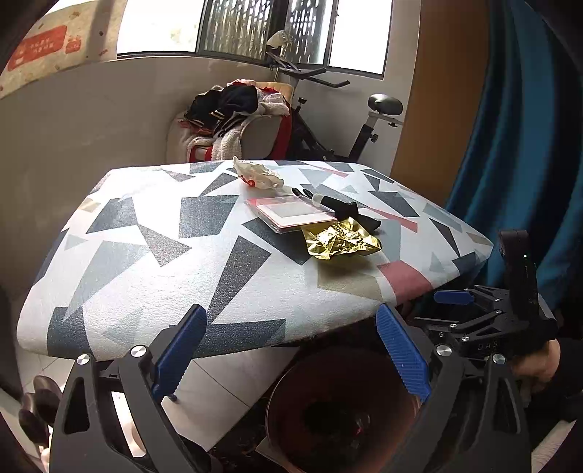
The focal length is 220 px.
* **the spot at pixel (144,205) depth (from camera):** 36.7cm
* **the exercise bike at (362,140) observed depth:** 113.4cm
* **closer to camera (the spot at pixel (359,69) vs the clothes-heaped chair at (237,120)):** The clothes-heaped chair at (237,120)
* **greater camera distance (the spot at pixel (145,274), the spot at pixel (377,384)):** The spot at pixel (377,384)
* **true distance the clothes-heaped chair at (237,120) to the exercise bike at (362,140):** 69.3cm
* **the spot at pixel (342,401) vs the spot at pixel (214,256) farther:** The spot at pixel (342,401)
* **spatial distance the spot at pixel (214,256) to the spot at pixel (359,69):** 174.0cm
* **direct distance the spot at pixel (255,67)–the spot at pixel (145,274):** 171.3cm
